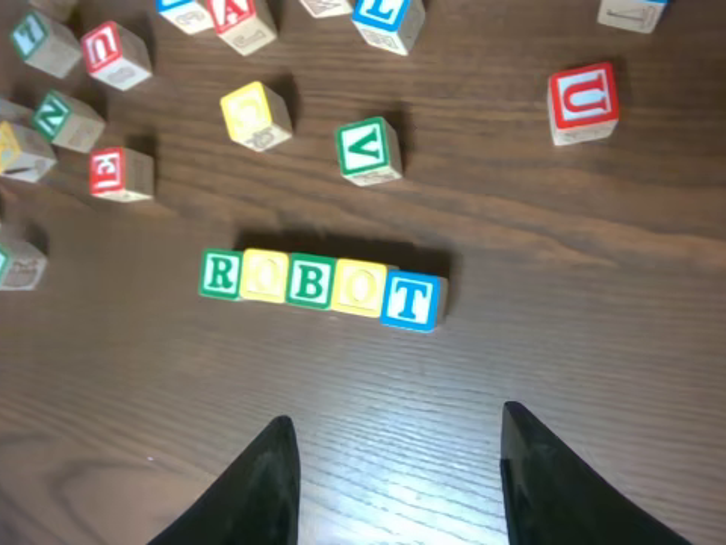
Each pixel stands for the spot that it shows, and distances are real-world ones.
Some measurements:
As the crow flies, point column 257, row 223 to point column 519, row 286 is 17.5 centimeters.
The distance between the lens and point column 105, row 235 is 37.9 centimeters.
From the viewpoint of this photo, point column 52, row 309 is 39.5 centimeters away.
